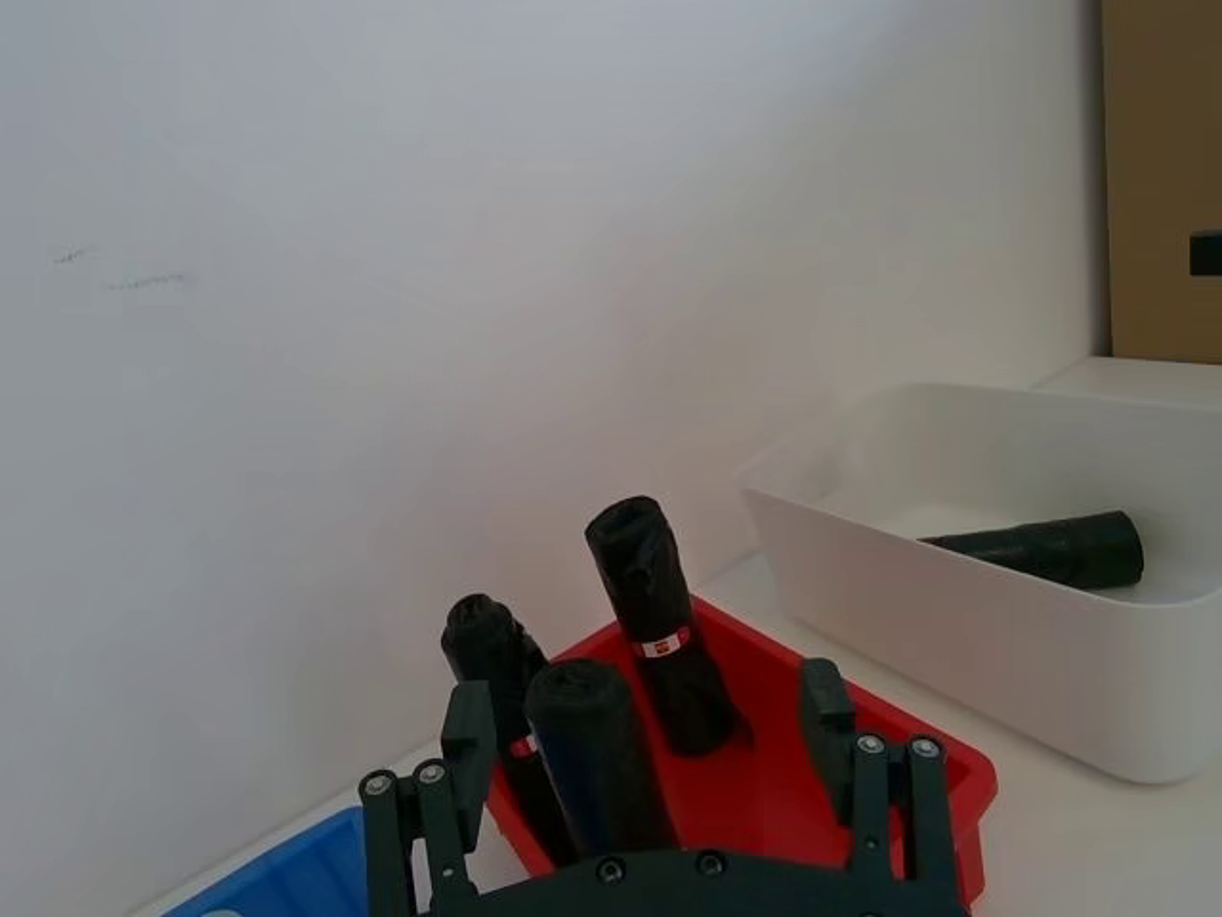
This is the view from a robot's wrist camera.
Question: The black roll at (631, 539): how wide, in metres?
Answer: I'd say 0.040 m.

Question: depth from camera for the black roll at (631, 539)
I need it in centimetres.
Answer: 39.5 cm.

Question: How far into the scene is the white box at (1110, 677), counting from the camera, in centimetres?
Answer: 32.6 cm, roughly.

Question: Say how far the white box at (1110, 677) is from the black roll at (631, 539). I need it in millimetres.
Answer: That's roughly 225 mm.

